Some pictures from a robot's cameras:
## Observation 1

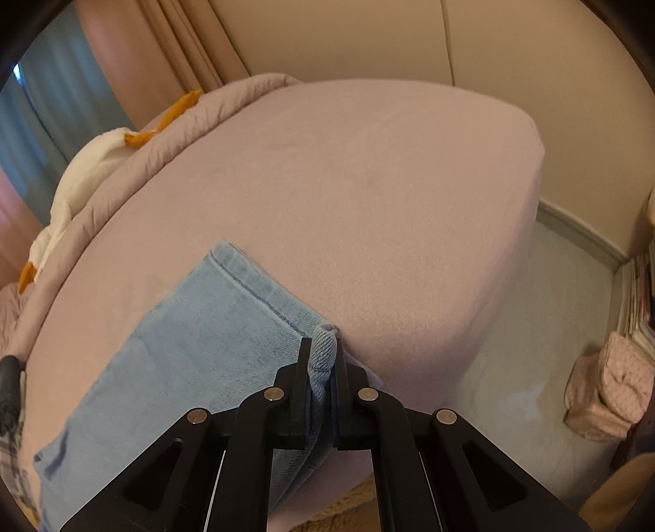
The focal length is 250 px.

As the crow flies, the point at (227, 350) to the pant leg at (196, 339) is 2.6 cm.
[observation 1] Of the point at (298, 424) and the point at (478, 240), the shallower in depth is the point at (298, 424).
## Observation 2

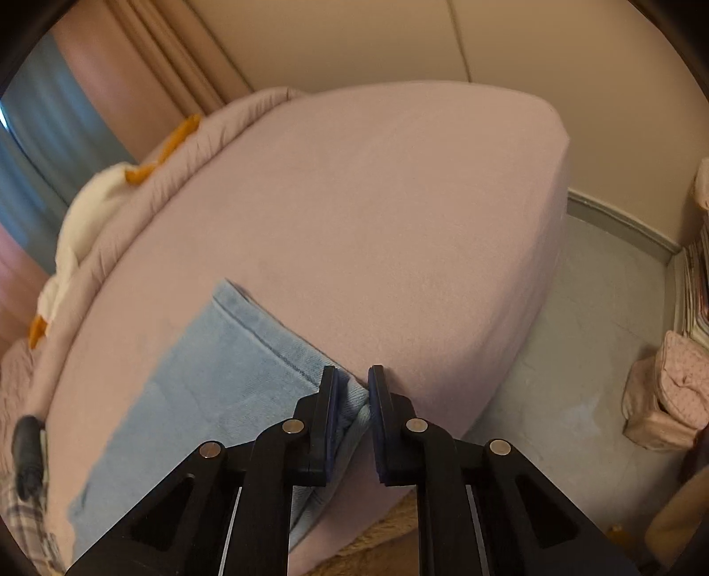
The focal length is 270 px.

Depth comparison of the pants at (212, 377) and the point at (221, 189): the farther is the point at (221, 189).
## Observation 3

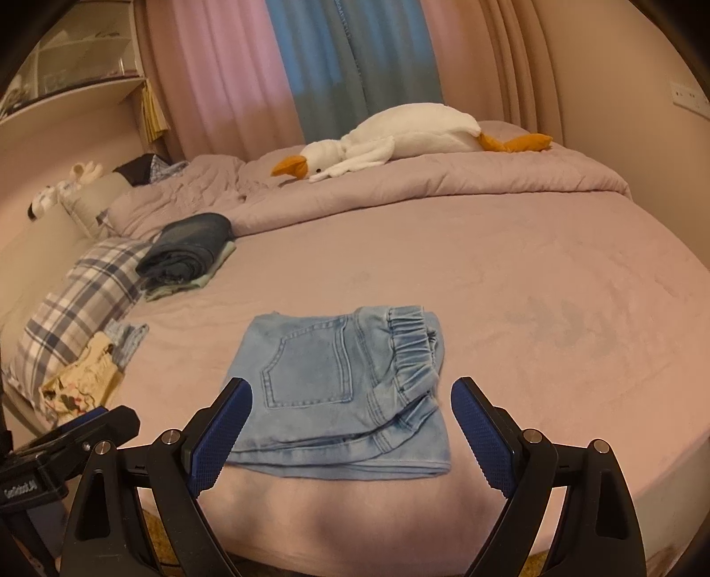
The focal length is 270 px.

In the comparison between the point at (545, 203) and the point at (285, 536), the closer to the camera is the point at (285, 536).
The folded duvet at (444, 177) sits 58.2 cm from the camera.
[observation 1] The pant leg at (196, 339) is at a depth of 13.4 cm.
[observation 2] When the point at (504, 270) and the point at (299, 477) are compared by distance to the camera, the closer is the point at (299, 477).
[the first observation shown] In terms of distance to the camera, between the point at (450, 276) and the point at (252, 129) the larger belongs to the point at (252, 129).
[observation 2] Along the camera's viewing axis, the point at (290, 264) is 17.2 cm out.
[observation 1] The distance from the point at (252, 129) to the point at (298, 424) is 41.7 cm.
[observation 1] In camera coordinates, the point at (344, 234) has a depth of 14.8 cm.
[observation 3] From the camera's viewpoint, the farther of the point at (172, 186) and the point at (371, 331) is the point at (172, 186).
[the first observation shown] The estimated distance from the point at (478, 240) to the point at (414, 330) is 6.8 cm.
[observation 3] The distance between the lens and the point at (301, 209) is 65.3 cm.
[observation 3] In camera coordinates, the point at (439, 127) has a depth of 65.4 cm.
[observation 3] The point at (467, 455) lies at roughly 18.9 cm from the camera.
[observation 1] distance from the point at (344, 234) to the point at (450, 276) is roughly 6.5 cm
